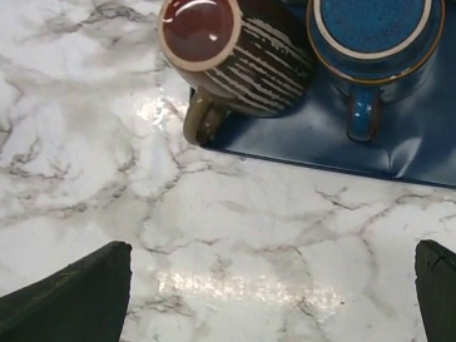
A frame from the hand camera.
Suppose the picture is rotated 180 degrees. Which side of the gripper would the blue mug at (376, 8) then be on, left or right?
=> left
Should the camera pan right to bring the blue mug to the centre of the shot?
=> yes
